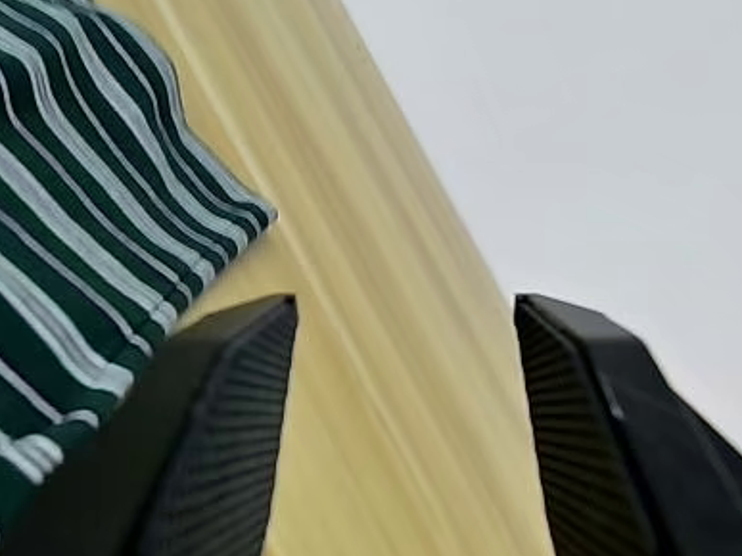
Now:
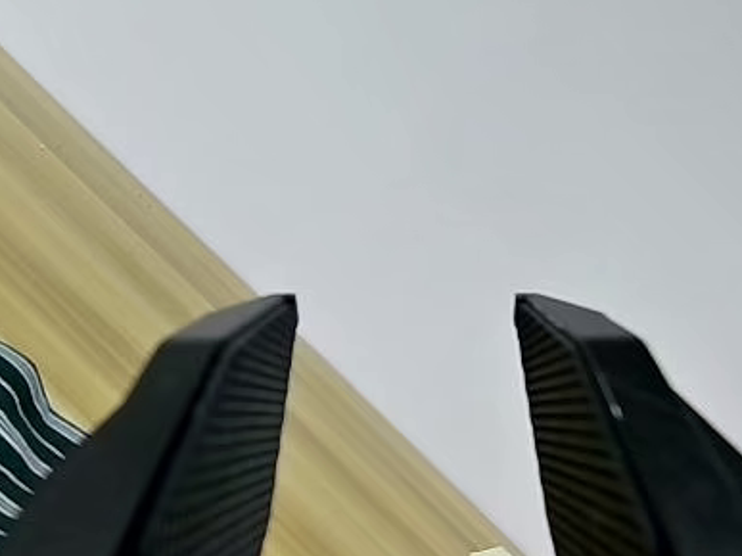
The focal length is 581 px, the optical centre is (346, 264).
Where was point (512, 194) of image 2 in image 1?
out of view
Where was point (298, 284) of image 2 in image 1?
[506, 202]
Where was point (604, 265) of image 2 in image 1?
out of view
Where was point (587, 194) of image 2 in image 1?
out of view
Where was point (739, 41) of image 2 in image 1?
out of view
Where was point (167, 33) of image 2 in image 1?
out of view
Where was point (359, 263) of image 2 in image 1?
[585, 198]
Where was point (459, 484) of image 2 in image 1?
hidden
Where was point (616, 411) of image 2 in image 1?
on the gripper
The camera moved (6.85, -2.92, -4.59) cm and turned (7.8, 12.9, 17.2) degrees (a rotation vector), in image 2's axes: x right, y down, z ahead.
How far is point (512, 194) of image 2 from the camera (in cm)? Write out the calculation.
Match in image 1: out of view, so can't triangulate
Depth ≈ 63.2 cm
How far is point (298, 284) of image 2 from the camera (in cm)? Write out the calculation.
Match in image 1: (506, 202)
Lens distortion: small
Without the rotation = (506, 202) rotated by (-7.8, -12.9, -17.2) degrees = (360, 258)
Disparity in x = 360 - 298 = 62 px
Pixels from centre = 360 - 346 = 14 px
Depth = (focal length · move right - pixels from centre · move ahead) / disparity = (581 · 6.85 - 14 · (-4.59)) / 62 = (3979.85 - (-64.26)) / 62 = 4044.11 / 62 = 65.2 cm
